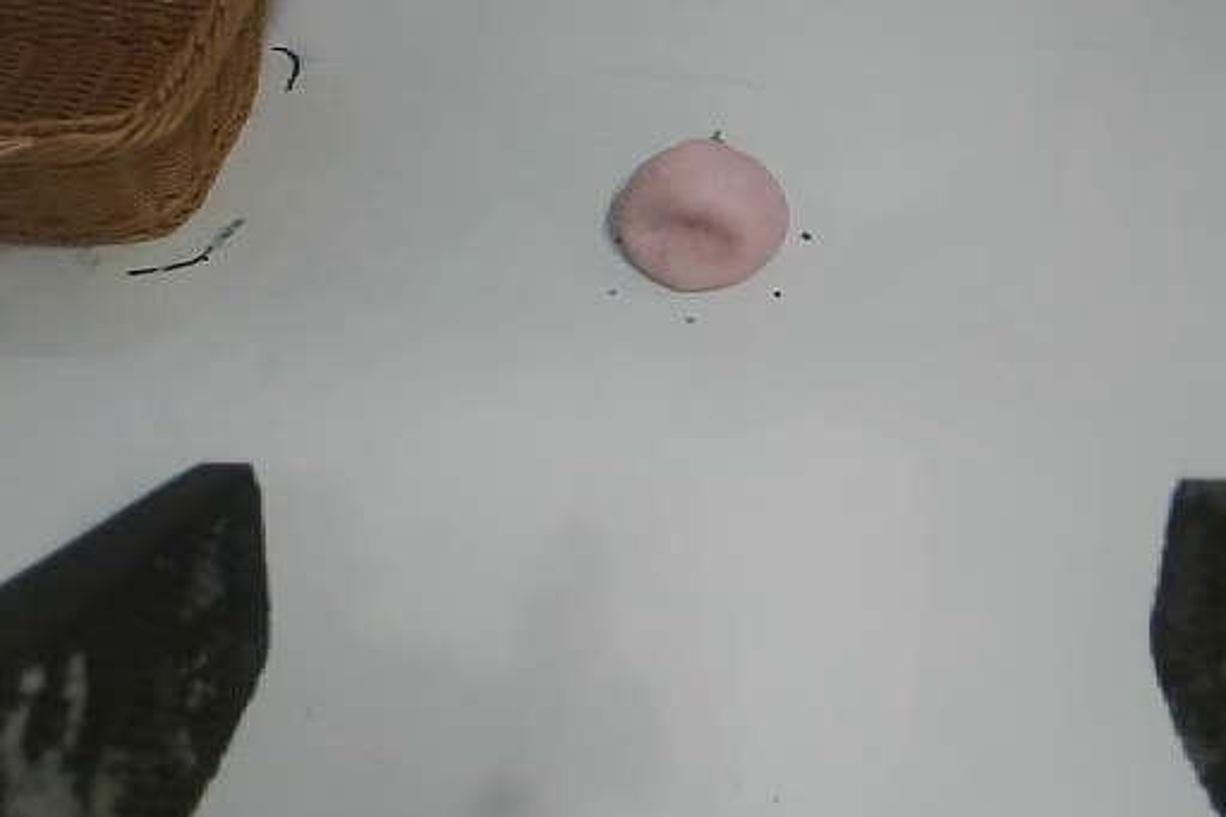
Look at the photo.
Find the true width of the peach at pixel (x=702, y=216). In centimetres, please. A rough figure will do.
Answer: 6 cm
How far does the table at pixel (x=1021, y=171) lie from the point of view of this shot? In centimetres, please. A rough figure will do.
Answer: 53 cm
